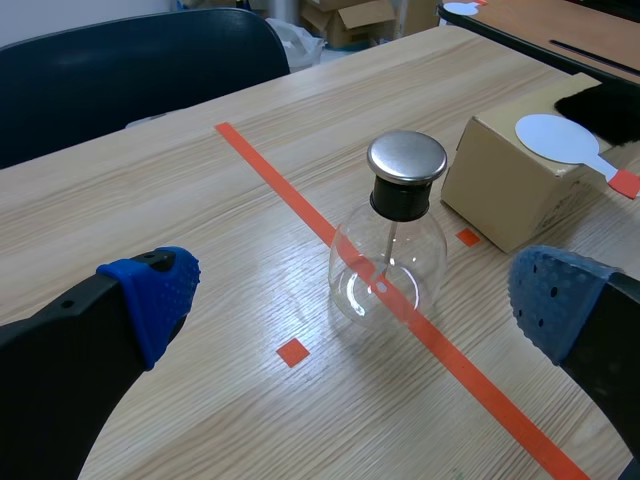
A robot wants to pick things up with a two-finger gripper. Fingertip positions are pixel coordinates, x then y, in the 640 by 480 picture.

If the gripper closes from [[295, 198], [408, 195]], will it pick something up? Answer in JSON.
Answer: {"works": false, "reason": "finger_hits_object"}

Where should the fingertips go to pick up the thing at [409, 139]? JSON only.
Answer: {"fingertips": [[360, 202], [447, 190]]}

